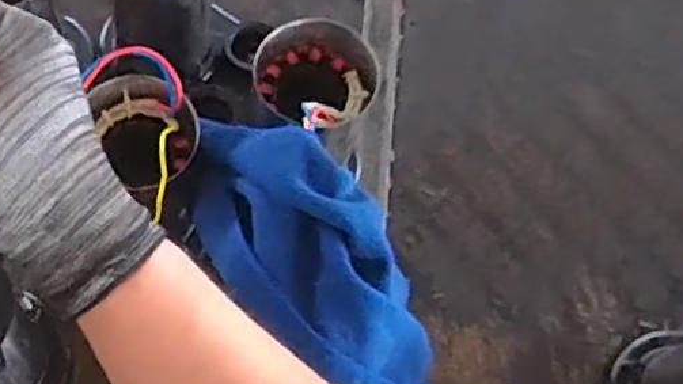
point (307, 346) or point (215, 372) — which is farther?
point (307, 346)

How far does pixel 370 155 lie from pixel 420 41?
13.4 centimetres

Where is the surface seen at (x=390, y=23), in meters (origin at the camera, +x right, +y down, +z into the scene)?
(0.043, -0.169, 0.830)

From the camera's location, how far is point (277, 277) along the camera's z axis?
0.497 m

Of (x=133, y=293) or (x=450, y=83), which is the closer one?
(x=133, y=293)

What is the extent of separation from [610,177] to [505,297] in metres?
0.169

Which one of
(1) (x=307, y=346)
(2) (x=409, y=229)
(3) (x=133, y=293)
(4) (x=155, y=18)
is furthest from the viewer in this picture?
(2) (x=409, y=229)

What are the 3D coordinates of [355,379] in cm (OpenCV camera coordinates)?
(0.6, 11.5, 49.5)

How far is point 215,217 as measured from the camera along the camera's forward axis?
1.817 feet

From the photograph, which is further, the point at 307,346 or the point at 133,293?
the point at 307,346

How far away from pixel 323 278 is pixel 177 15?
29.0cm

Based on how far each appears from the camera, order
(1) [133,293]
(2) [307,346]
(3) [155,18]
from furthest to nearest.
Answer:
(3) [155,18]
(2) [307,346]
(1) [133,293]

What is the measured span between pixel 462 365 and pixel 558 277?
0.113 m

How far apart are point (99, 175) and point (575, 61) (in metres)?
0.654

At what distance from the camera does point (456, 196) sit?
76.3 cm

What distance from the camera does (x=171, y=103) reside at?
56.9cm

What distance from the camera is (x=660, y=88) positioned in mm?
875

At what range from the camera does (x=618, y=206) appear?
81.1 centimetres

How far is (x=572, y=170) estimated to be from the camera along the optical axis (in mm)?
802

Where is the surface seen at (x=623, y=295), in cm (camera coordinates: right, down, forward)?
(23.8, 9.2, 76.6)

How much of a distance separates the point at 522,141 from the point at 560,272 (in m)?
0.129

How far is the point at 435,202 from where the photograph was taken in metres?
0.756

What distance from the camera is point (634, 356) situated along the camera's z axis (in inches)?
28.22
